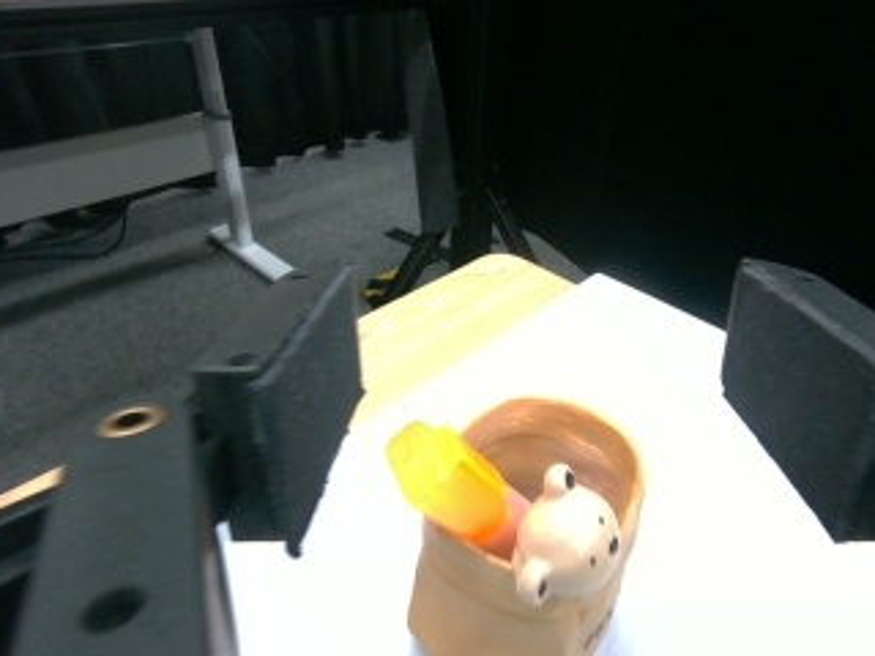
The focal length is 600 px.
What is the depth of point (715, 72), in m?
0.941
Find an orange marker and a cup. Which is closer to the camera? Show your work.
Orange marker: at (449, 482), depth: about 15.7 cm
Cup: at (471, 608), depth: about 18.1 cm
Compare the depths: 15.7 < 18.1
Answer: orange marker
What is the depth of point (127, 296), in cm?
150.4
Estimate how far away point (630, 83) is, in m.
1.063
